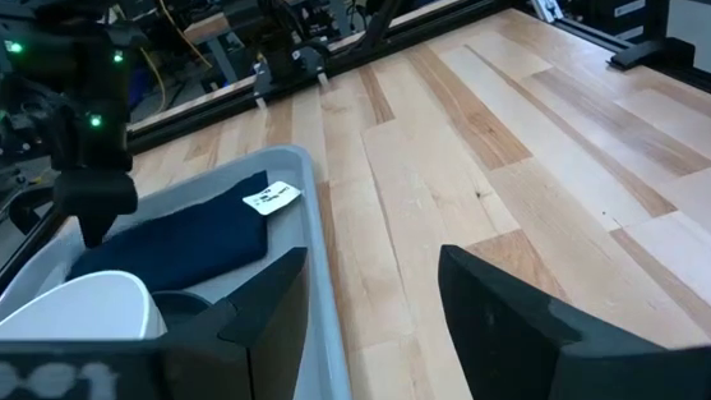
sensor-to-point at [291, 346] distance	8.4 cm
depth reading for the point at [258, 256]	36.0 cm
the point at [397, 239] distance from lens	32.8 cm
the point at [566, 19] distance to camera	53.9 cm
